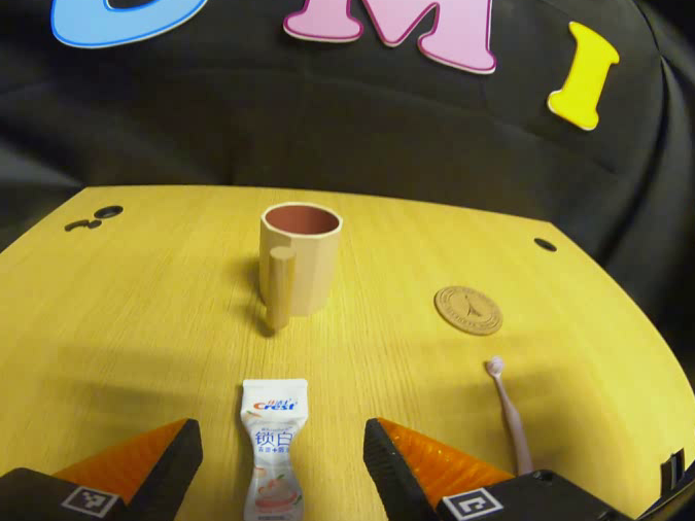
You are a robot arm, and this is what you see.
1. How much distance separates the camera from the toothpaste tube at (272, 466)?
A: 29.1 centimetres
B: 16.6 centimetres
B: 16.6 centimetres
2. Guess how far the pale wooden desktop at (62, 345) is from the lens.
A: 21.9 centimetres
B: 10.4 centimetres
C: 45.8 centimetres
A: 21.9 centimetres
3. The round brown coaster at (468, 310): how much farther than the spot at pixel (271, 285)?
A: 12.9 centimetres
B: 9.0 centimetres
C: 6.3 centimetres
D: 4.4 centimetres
A: 12.9 centimetres
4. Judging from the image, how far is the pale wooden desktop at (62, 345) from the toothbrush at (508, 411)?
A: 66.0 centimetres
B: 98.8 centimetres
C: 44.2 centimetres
C: 44.2 centimetres
